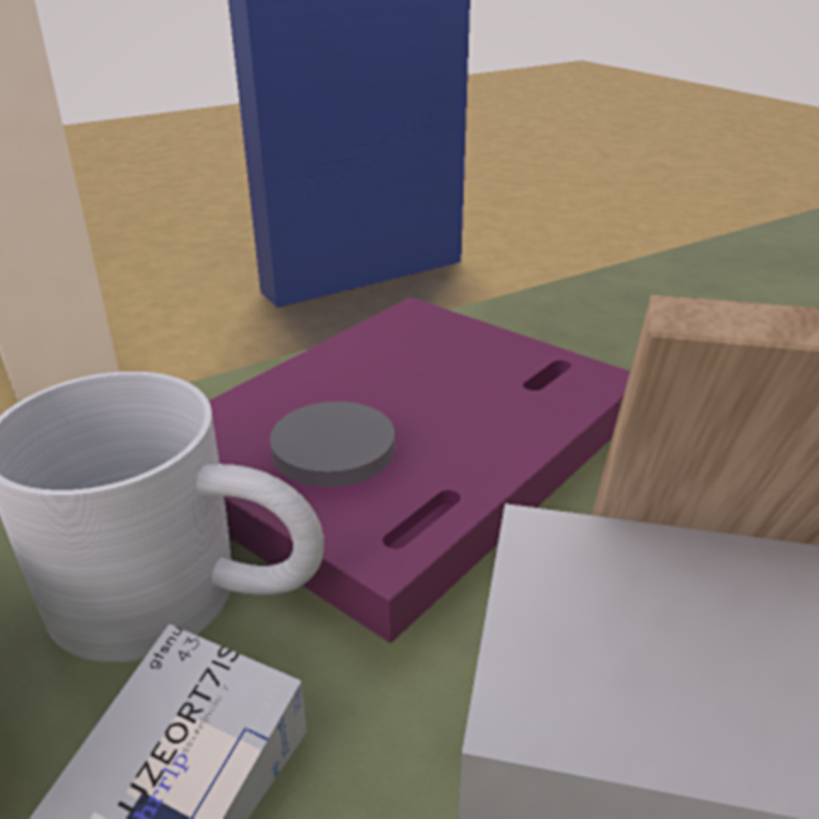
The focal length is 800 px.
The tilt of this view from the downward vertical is 58 degrees.
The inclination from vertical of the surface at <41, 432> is 0 degrees.
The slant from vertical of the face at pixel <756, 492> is 30 degrees.
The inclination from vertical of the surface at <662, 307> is 60 degrees.
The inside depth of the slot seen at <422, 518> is 0.7 centimeters.
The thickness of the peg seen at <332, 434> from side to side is 5.3 centimeters.
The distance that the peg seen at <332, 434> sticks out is 0.8 centimeters.
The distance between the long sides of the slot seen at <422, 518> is 1.0 centimeters.
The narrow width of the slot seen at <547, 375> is 1.0 centimeters.
